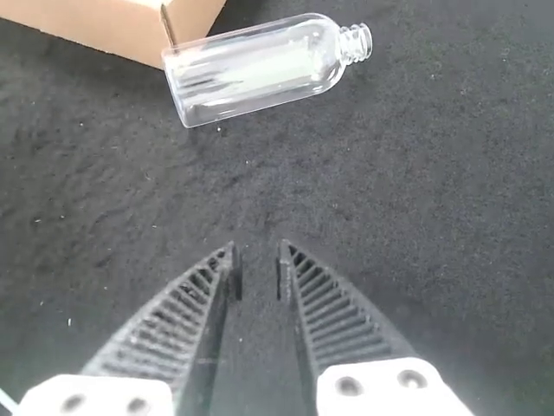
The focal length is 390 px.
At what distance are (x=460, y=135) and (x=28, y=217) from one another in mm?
240

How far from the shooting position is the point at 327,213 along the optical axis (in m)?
0.206

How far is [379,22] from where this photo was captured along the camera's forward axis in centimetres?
25.3

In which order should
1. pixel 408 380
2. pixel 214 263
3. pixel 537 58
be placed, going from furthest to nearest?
pixel 537 58 > pixel 214 263 > pixel 408 380

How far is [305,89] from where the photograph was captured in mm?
218

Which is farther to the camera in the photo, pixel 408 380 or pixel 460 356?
pixel 460 356

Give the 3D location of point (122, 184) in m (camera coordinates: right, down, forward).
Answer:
(-0.088, -0.013, 0.213)

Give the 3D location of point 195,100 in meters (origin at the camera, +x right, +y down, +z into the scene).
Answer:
(-0.046, -0.057, 0.205)

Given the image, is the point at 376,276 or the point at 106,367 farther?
the point at 376,276

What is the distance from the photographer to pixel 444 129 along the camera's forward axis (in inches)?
8.83

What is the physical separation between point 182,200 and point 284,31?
0.103 meters

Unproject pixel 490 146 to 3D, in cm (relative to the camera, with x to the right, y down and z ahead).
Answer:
(11.6, -3.5, 22.0)

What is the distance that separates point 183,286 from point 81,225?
0.393 feet

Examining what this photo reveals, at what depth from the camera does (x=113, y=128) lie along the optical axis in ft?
0.739

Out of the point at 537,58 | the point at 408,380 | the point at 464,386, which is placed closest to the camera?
the point at 408,380

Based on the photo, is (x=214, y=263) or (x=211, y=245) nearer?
(x=214, y=263)

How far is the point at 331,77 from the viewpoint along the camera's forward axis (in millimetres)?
218

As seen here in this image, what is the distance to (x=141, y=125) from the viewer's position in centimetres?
22.6

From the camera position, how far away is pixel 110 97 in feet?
0.765

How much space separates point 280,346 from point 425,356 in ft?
0.221

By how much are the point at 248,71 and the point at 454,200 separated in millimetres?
128

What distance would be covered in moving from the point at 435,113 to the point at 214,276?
17.2 centimetres

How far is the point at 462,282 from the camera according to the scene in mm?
194
